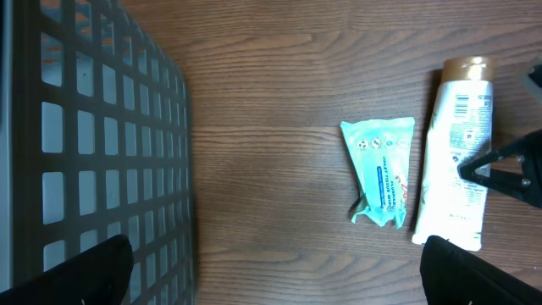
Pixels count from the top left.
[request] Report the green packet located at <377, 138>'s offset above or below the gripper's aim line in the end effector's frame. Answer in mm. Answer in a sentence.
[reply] The up/down move of the end effector in its own frame that lines it up with the green packet located at <377, 138> is 55mm down.
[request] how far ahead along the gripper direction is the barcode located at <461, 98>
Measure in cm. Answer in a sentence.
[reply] Looking down the gripper's axis, the fingertips are behind the barcode located at <461, 98> by 22cm.
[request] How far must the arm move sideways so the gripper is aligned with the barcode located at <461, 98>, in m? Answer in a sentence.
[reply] Compared with the fingertips, the barcode located at <461, 98> sits off to the side by 0.20m to the right.
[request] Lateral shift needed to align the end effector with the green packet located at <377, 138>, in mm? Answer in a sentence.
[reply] Laterally, the green packet located at <377, 138> lies away from the gripper tips by 124mm to the right.
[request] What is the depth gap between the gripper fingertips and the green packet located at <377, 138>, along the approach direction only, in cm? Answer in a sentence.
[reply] The approach-axis offset between the TCP and the green packet located at <377, 138> is 23cm.
